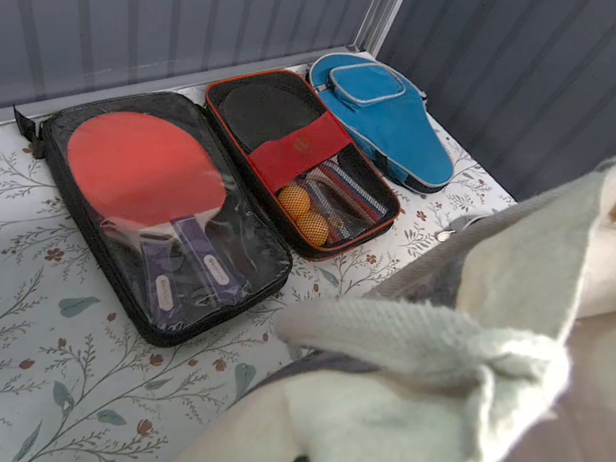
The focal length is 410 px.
The camera sees the spot at pixel (x=124, y=168) at a depth of 0.432 m.
The camera sees the spot at pixel (x=393, y=190) at a depth of 0.603 m.
The camera sees the spot at pixel (x=83, y=283) at a depth of 0.382 m.
The camera sees the spot at pixel (x=83, y=399) at a depth of 0.331 m.
The camera sees the spot at pixel (x=46, y=364) at a depth of 0.335 m.
